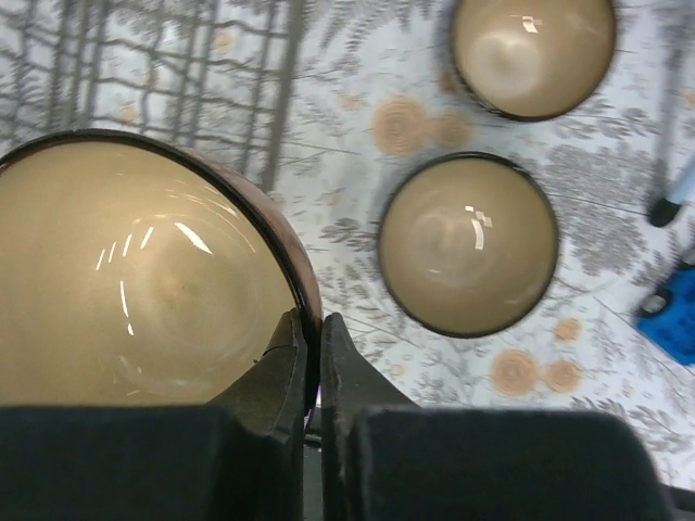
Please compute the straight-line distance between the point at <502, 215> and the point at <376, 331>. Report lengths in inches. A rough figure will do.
5 inches
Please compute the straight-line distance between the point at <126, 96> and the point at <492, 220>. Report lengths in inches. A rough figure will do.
12 inches
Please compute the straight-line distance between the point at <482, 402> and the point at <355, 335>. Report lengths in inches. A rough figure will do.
5 inches
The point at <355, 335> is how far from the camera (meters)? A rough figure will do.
0.38 meters
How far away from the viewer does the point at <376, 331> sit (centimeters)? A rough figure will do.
38 centimeters
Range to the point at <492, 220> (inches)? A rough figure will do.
14 inches
